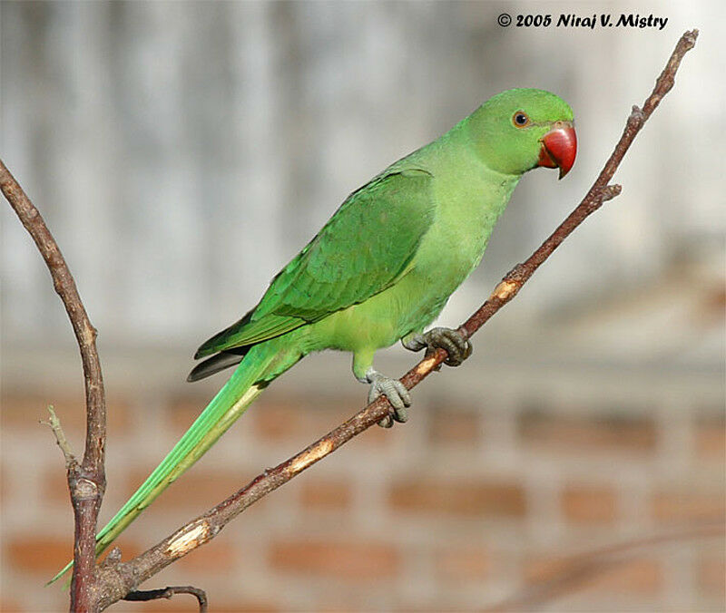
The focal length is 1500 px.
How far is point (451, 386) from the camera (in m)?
2.206
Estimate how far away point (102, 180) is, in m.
2.321
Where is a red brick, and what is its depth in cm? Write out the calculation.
Pixel: (588, 433)
Edge pixels: (519, 430), (655, 437)
Apparent size = sqrt((655 - 519)^2 + (437 - 430)^2) = 136 px
True size ≈ 20.0 cm
Distance = focal length * true size / apparent size = 1500 * 20.0 / 136 = 220.6 cm
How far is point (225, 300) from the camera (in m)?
2.308
